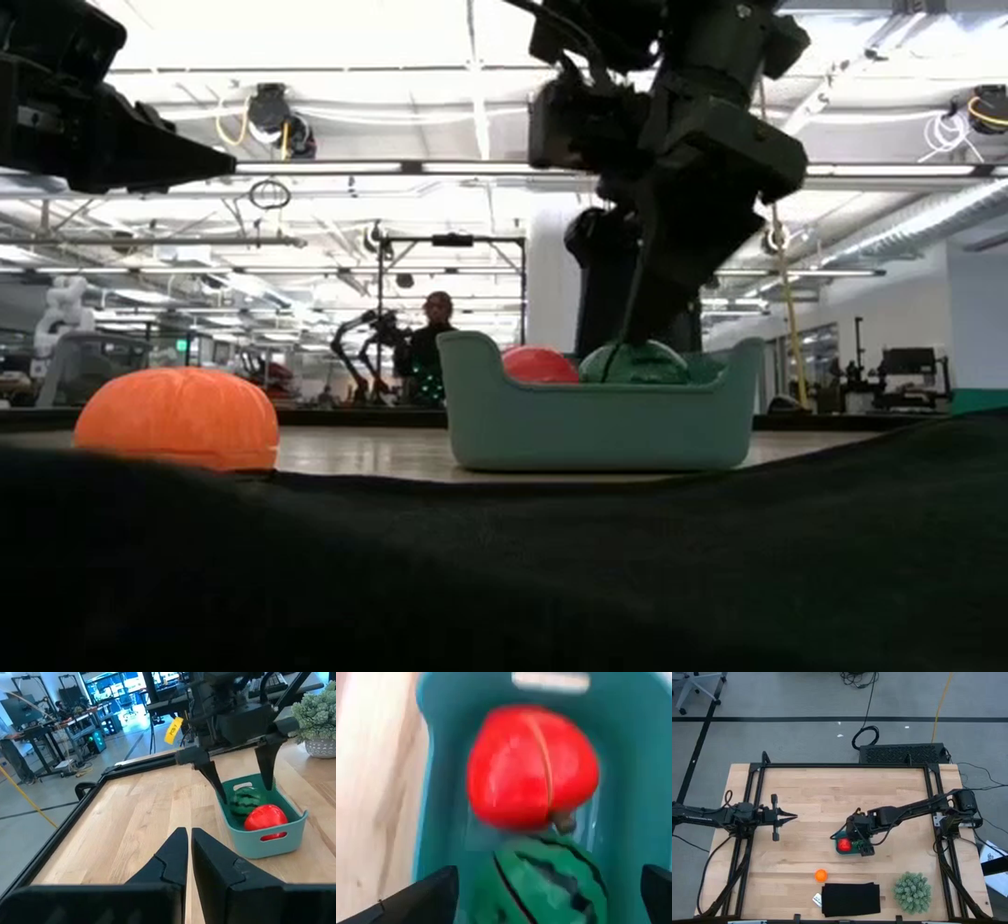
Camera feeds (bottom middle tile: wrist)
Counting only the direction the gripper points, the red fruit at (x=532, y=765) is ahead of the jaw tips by 1.9 centimeters.
